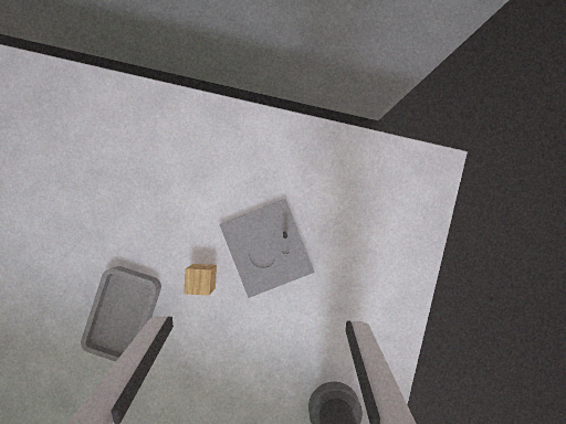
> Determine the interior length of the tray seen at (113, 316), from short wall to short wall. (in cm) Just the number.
13.1
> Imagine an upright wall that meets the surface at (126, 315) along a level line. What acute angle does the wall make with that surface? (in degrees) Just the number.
90
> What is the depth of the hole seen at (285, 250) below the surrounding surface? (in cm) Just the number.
0.4
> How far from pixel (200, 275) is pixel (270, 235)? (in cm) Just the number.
12.9
